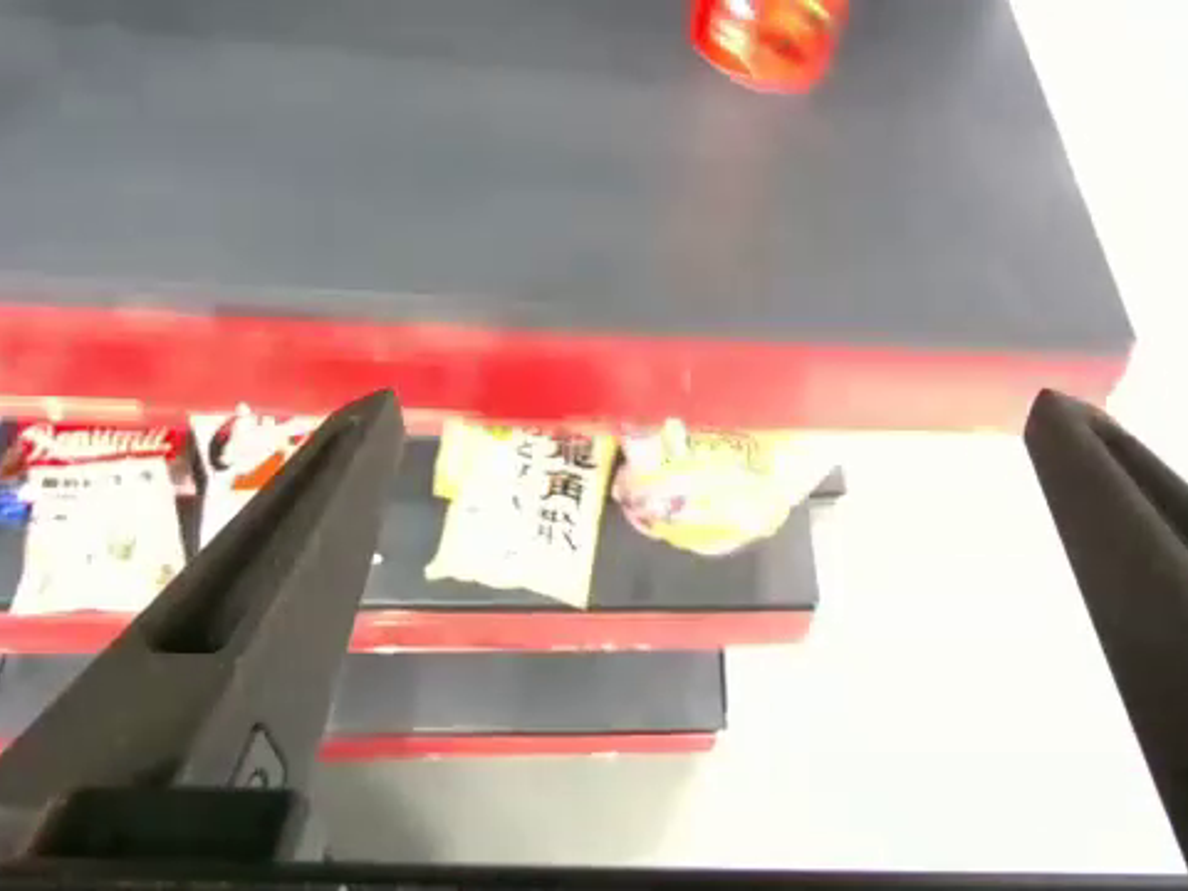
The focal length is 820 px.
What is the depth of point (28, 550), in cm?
62.3
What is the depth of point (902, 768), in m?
1.165
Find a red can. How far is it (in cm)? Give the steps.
Location: (768, 38)
Endpoints: (694, 47), (835, 47)
Size in the image = 835 - 694 = 141 px
True size: about 6.5 cm
Distance = focal length * true size / size in the image = 820 * 6.5 / 141 = 37.8 cm
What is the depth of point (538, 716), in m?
1.028
